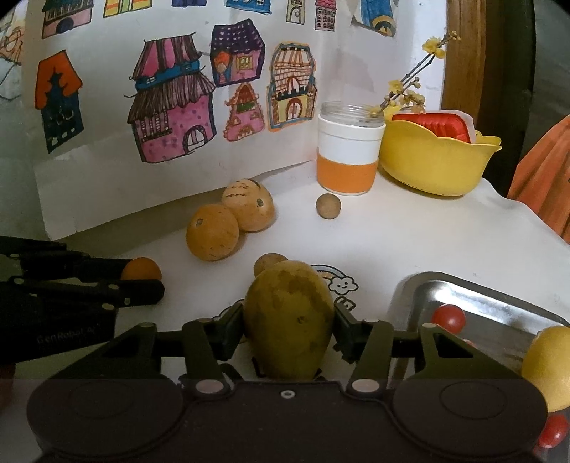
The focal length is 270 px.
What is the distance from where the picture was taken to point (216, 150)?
0.770 feet

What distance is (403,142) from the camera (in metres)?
0.29

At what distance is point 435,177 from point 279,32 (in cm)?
25.6

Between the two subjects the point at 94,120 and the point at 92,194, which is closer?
the point at 94,120

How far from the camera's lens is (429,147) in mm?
270

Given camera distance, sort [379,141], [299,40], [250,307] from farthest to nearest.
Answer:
[379,141] > [299,40] > [250,307]

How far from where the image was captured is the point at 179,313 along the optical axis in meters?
0.18

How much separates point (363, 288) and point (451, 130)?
244 millimetres

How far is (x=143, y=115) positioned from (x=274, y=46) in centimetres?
14.7

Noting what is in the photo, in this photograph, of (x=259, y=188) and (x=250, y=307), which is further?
(x=259, y=188)

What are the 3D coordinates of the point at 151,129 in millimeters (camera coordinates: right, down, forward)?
(-116, -98, 189)

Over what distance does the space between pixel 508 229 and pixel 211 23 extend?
1.403 ft

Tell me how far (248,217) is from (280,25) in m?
0.21

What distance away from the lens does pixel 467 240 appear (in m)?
0.26

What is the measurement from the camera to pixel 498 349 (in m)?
0.14

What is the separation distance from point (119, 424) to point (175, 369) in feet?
0.38

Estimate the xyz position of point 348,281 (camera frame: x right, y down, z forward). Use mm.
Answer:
(49, 29, 209)

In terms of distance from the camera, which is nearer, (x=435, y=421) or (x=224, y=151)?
(x=435, y=421)

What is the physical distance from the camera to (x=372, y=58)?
0.32m

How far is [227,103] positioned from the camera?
0.707 ft

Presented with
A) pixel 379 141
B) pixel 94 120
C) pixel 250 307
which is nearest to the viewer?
pixel 250 307

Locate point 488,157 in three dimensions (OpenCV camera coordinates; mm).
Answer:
(267, -118, 265)

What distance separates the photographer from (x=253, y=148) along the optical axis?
0.26 meters
